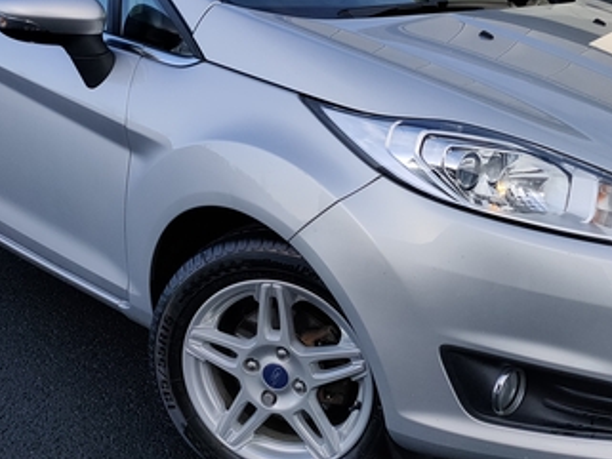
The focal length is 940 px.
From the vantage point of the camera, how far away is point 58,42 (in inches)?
91.9

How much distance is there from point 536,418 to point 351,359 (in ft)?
1.40

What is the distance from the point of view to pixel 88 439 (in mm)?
2626

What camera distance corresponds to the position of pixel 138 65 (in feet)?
7.75

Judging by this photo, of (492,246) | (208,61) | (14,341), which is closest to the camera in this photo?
(492,246)

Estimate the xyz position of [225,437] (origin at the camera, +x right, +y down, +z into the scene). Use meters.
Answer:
(-0.20, 0.51, 2.35)

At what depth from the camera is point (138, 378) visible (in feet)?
9.65

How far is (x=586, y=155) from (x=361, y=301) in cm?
54

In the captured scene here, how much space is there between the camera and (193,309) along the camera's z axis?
2288mm

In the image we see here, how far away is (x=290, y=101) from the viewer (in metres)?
2.06

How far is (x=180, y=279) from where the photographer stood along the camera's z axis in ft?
7.46

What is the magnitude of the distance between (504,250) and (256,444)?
890 millimetres

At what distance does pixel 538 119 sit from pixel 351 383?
30.2 inches

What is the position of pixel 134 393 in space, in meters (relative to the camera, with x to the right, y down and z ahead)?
(-0.51, 0.49, 2.85)

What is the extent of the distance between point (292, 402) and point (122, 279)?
601 millimetres

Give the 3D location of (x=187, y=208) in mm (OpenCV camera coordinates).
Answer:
(-276, -50, 2212)

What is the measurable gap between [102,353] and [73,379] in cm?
18

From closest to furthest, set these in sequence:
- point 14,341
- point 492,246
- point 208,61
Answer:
point 492,246 → point 208,61 → point 14,341

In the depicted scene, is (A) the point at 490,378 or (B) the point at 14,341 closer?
(A) the point at 490,378

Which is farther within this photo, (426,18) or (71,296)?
(71,296)

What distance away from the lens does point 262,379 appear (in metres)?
2.28

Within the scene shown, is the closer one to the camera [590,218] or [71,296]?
[590,218]

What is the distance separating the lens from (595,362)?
5.93 feet
